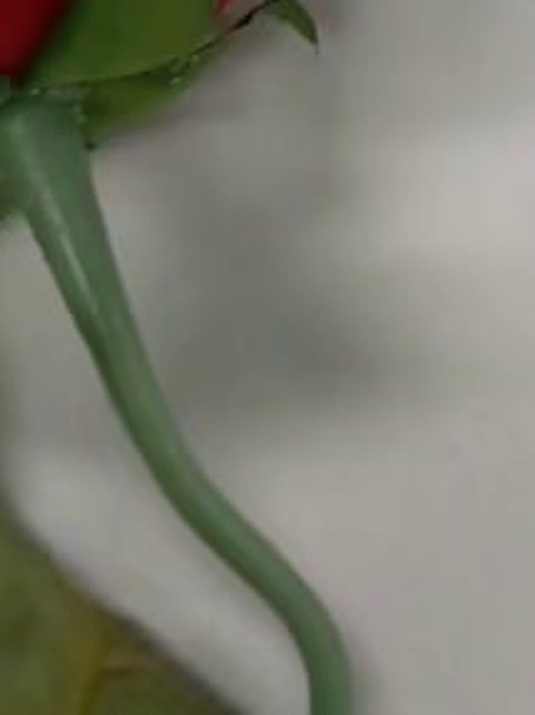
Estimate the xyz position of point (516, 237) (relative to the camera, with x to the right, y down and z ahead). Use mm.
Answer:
(30, -14, 120)

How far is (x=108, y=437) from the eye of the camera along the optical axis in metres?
0.116

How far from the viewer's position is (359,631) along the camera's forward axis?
0.366 feet

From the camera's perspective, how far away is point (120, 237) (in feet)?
0.396

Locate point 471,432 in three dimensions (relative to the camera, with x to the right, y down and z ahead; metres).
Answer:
(0.024, 0.009, 0.115)

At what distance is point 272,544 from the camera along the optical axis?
11.3 cm

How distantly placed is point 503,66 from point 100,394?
2.54 inches

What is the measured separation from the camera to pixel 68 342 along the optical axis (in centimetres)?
11.9

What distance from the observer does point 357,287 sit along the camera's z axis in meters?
0.119

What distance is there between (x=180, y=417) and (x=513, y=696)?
0.050 meters

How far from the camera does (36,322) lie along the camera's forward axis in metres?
0.119

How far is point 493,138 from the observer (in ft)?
0.400

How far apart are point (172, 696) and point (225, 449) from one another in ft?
0.095

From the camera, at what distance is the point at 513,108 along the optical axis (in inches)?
4.83

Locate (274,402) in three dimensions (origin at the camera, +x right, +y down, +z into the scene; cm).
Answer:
(0.1, 0.5, 11.6)

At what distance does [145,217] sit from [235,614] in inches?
1.93

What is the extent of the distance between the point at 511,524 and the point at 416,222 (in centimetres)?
3.8

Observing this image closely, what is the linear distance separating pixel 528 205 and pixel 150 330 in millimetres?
48
